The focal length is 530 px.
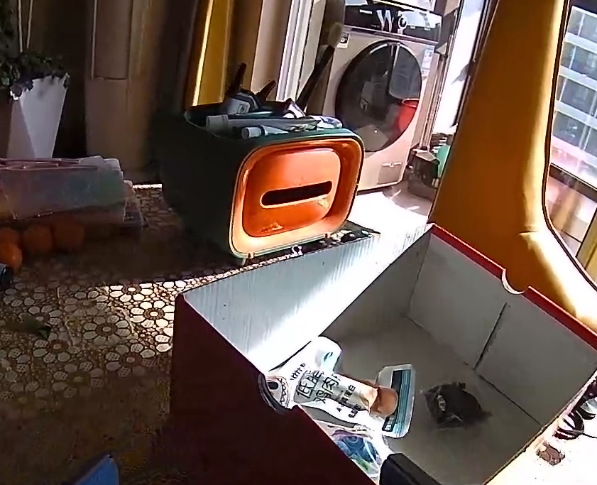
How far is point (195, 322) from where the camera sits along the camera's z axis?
1.042ft

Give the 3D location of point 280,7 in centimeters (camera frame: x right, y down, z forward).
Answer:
(-4.2, -76.9, 161.3)

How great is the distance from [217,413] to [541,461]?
0.29 metres

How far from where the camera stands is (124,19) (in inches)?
61.83

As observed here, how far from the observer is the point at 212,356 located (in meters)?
0.31

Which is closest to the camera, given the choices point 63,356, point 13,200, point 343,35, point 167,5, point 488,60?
point 63,356

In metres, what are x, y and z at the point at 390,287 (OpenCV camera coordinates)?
(0.087, 0.042, 0.502)

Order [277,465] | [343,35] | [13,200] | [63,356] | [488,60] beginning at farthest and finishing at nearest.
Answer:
[343,35], [488,60], [13,200], [63,356], [277,465]

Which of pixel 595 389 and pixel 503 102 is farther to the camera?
pixel 503 102

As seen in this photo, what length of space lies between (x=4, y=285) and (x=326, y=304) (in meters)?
0.31

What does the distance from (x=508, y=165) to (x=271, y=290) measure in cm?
52.5

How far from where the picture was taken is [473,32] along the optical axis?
2.49 m

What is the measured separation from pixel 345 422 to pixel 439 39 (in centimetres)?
221.5

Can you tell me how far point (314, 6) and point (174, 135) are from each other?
132.5cm

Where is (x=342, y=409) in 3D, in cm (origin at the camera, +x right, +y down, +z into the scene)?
(3.6, 12.9, 40.2)

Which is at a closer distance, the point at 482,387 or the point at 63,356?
the point at 63,356

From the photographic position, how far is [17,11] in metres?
1.50

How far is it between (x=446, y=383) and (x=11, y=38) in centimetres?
171.9

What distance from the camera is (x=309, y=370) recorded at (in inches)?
16.69

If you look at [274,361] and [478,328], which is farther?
[478,328]

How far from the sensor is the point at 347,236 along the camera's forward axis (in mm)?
679

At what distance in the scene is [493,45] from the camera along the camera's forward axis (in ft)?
2.39

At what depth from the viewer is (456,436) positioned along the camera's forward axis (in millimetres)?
404
